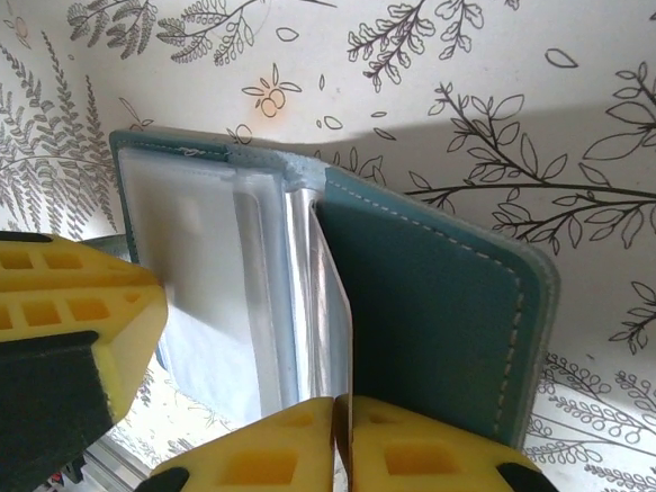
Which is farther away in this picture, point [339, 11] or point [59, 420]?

Point [59, 420].

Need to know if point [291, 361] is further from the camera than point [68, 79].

No.

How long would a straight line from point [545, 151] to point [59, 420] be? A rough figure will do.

About 13 cm.

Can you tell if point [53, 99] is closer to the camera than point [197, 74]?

No.

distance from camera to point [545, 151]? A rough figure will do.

About 8 cm.

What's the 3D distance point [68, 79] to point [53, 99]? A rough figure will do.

About 2 cm.

